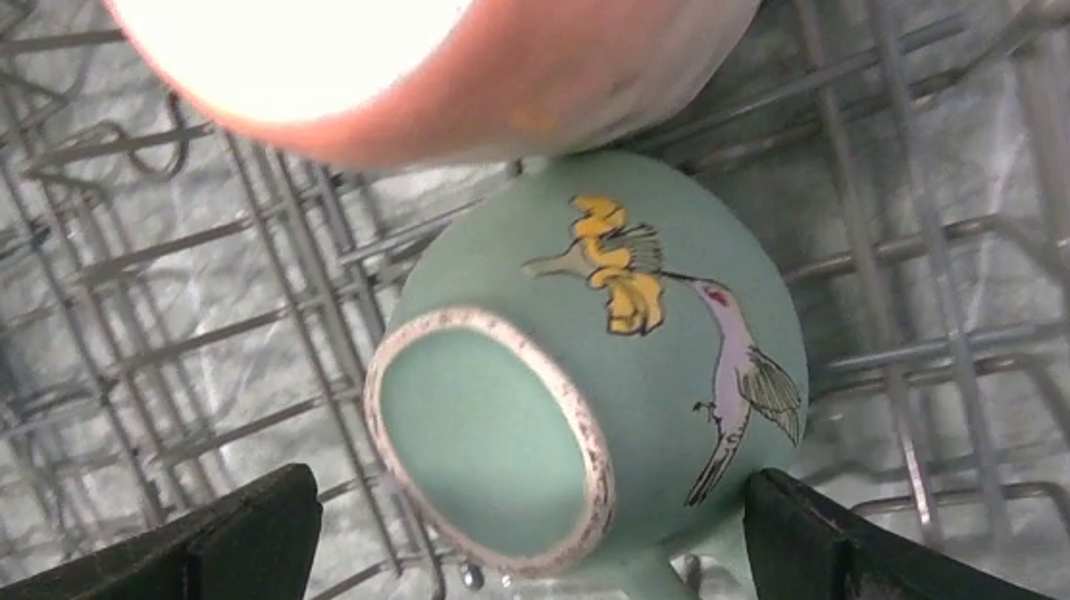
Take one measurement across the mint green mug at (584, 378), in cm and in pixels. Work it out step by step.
Physical size ≈ 7.8 cm
Opposite edges: (392, 316), (797, 448)
Apparent size = √((797 − 392)² + (448 − 316)²) = 426 px
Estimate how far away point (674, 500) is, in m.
0.123
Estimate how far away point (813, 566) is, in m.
0.111
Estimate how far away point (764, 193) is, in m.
0.171
